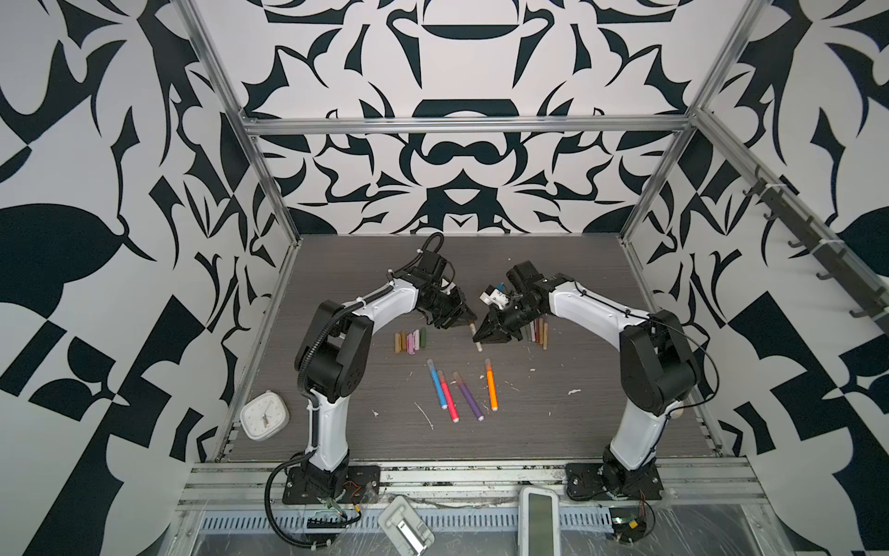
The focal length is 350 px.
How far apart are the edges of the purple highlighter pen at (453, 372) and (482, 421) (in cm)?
13.6
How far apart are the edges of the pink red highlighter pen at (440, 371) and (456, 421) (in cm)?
12.4
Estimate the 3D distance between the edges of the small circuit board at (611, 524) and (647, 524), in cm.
7.1
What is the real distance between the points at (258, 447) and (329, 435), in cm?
33.4
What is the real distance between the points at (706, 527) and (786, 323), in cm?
43.6
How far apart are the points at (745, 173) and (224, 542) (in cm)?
131.5
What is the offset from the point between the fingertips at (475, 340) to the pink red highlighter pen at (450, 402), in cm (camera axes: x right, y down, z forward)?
-6.1, 15.1, 0.1
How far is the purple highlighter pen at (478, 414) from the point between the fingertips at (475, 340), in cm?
17.6
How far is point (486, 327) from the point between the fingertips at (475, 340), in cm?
4.5
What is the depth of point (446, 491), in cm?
74.3
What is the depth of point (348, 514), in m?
0.72
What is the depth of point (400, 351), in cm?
95.2
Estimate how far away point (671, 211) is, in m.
1.04
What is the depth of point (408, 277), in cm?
72.9
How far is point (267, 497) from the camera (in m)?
0.69
